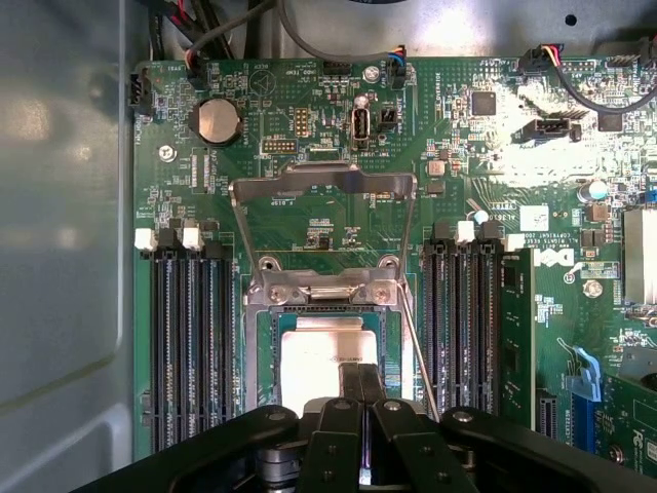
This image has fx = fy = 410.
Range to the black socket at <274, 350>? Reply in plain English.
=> I'd estimate 18.3 cm.
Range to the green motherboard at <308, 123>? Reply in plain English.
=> I'd estimate 18.8 cm.
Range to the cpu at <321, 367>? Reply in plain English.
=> I'd estimate 17.8 cm.
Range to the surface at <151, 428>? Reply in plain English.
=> I'd estimate 18.6 cm.
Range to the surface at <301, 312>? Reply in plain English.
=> I'd estimate 18.1 cm.
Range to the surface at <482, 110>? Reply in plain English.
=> I'd estimate 18.6 cm.
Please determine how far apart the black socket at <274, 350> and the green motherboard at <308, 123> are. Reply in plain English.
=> It's about 10.5 cm.
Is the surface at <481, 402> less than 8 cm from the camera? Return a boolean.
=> False
